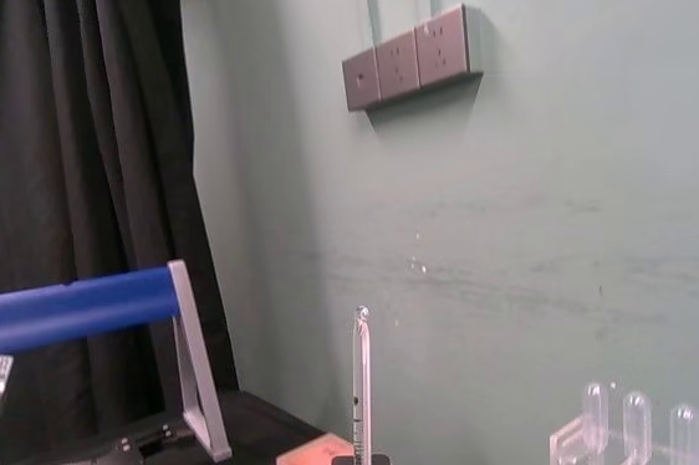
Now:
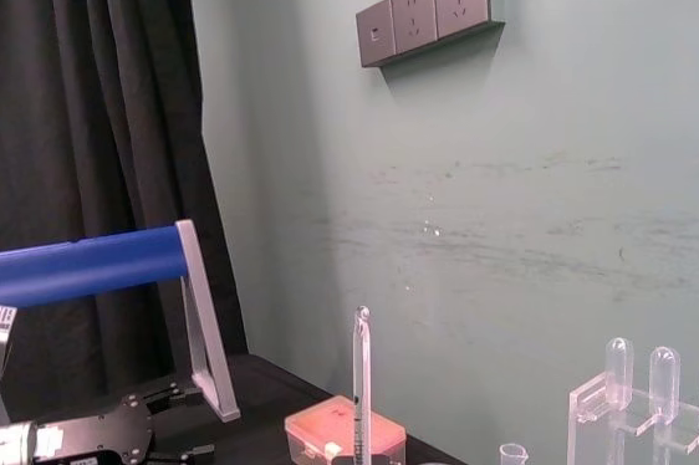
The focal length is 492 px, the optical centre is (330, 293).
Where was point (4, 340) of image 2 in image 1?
[0, 389]
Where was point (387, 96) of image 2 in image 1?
[373, 137]
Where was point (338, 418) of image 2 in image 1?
[329, 457]
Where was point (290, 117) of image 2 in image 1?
[279, 157]
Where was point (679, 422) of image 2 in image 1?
[653, 463]
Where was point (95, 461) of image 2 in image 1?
out of view
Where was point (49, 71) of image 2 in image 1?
[44, 114]
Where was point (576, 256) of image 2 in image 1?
[558, 293]
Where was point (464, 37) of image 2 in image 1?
[445, 85]
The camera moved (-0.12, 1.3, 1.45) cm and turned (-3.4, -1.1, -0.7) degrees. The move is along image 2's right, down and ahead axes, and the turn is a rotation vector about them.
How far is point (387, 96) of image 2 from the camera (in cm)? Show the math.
Same point in image 1: (373, 137)
Lens distortion: small
Corrected for the turn = (373, 137) rotated by (3.4, 1.1, 0.7) degrees = (386, 104)
Disparity in y = 104 - 96 = 8 px, too small to triangulate
Depth by eye: about 85.7 cm
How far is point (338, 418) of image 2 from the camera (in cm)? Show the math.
Same point in image 1: (329, 457)
Lens distortion: small
Corrected for the turn = (329, 457) rotated by (3.4, 1.1, 0.7) degrees = (337, 425)
Disparity in y = 425 - 418 = 7 px, too small to triangulate
Depth by eye: about 55.4 cm
